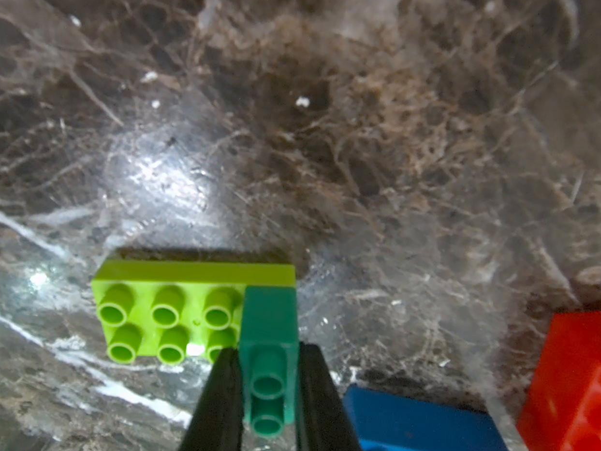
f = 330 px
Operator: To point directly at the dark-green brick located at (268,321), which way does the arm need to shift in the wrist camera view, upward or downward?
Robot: Up
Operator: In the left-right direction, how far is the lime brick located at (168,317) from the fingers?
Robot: Left: 3.2 centimetres
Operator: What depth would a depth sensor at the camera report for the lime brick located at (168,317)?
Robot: About 10.2 centimetres
